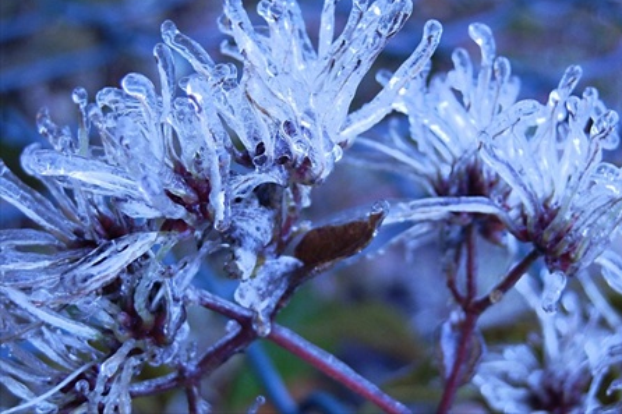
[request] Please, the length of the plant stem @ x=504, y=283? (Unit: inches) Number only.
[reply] 0.4
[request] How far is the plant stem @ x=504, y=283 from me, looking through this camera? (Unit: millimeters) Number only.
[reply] 169
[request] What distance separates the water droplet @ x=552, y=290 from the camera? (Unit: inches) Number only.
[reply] 6.2
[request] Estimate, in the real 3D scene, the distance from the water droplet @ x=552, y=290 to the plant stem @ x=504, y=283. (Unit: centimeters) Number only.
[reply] 1.3
